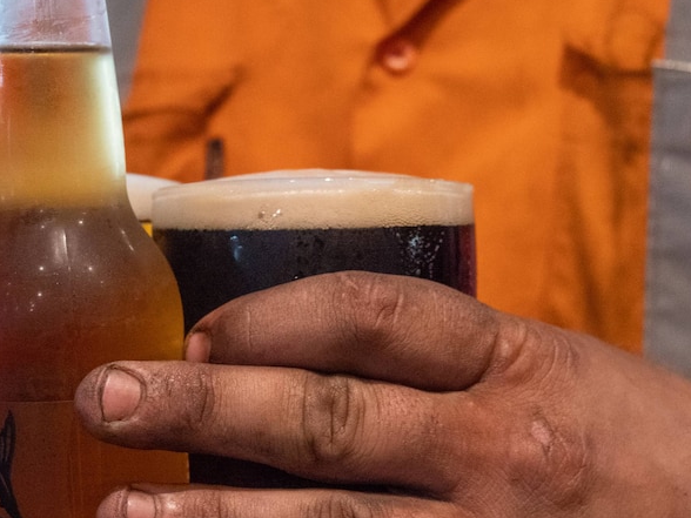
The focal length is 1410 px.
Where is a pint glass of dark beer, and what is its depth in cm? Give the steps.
Position in the image: (310, 231)
Edge pixels: (155, 239), (473, 224)
Apparent size = sqrt((473 - 155)**2 + (239 - 224)**2) = 318 px
Actual size ~ 8.4 cm
Distance from the camera = focal length * actual size / apparent size = 1410 * 8.4 / 318 = 37.2 cm
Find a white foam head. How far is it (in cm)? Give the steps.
Position in the image: (313, 202)
Edge pixels: (153, 204), (470, 197)
Apparent size = sqrt((470 - 153)**2 + (204 - 197)**2) = 317 px
Actual size ~ 8.3 cm
Distance from the camera = focal length * actual size / apparent size = 1410 * 8.3 / 317 = 36.9 cm
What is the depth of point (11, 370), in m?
0.348
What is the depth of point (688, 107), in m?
0.505
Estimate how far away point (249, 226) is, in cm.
37.0
